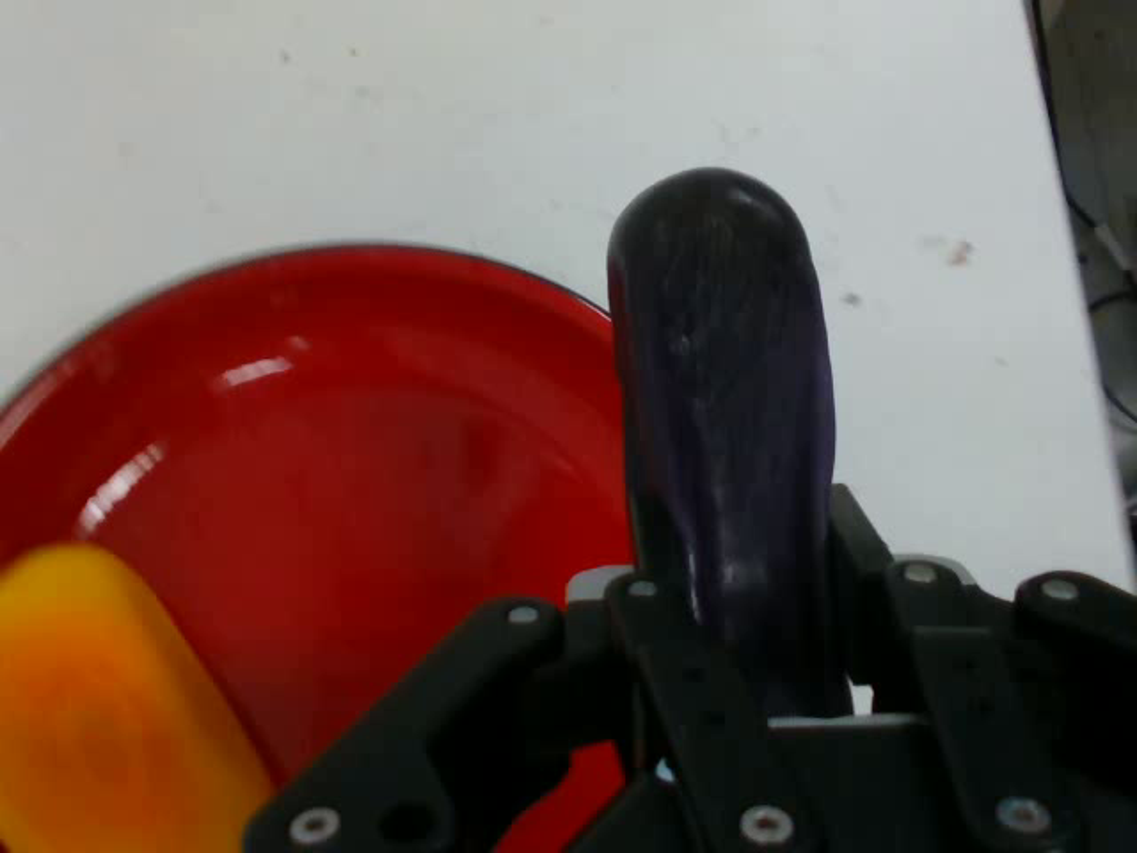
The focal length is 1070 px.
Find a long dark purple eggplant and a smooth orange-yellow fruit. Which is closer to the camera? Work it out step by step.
Long dark purple eggplant: pixel (713, 279), depth ~ 17.9 cm
Smooth orange-yellow fruit: pixel (128, 756), depth ~ 26.0 cm
Compare the depths: 17.9 < 26.0
Answer: long dark purple eggplant
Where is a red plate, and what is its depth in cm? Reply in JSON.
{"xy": [345, 445], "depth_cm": 33.0}
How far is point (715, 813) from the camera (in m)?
0.10
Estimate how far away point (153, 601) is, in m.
0.29
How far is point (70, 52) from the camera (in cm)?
38.2
